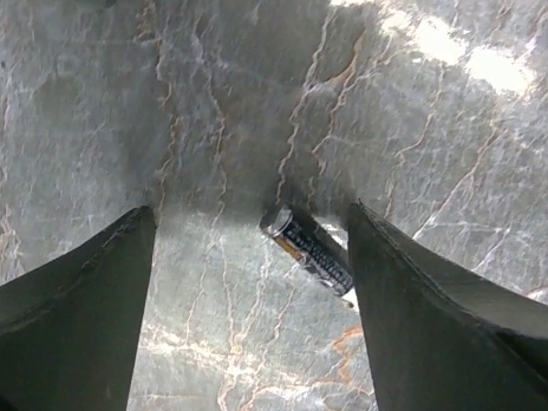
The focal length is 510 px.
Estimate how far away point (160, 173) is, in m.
0.15
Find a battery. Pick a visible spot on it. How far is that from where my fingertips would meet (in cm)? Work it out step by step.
Where the fingertips would meet: at (249, 218), depth ≈ 14.9 cm
Battery: at (288, 226), depth ≈ 15.2 cm
Forward = object depth − fingertip depth = 15.2 − 14.9 = 0.3 cm
Right of the fingertips ≈ 1.2 cm
Down from the fingertips ≈ 0.3 cm
Total distance = √(forward² + right² + down²) = √(0.3² + 1.2² + 0.3²) = 1.3 cm
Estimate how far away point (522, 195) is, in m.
0.15
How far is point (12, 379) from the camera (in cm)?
6.4
